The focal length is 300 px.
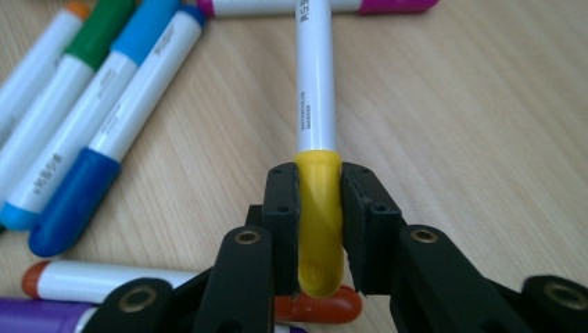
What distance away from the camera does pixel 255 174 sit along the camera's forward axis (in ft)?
0.48

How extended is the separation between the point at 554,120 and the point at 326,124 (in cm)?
14.1

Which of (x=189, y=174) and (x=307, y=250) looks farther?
(x=189, y=174)

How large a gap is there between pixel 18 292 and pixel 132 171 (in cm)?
6.7

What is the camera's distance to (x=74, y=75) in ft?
0.47

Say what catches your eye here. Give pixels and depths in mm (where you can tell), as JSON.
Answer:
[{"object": "white marker", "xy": [315, 89]}, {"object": "purple-capped marker", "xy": [390, 4]}, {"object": "orange-capped marker", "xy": [83, 282], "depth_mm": 119}]

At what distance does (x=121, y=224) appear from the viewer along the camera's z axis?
13.8 centimetres

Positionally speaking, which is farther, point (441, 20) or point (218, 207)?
point (441, 20)

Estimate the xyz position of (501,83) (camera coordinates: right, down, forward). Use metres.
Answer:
(0.117, -0.047, 0.169)

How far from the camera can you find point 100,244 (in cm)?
13.5

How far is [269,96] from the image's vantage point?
0.16 meters

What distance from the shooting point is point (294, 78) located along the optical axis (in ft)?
0.53

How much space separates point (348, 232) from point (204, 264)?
77mm

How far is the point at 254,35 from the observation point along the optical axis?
0.17 metres

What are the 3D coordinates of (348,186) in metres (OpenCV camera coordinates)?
(0.017, 0.006, 0.090)

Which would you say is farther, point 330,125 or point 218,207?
point 218,207

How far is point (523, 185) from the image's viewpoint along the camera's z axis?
15.4 cm
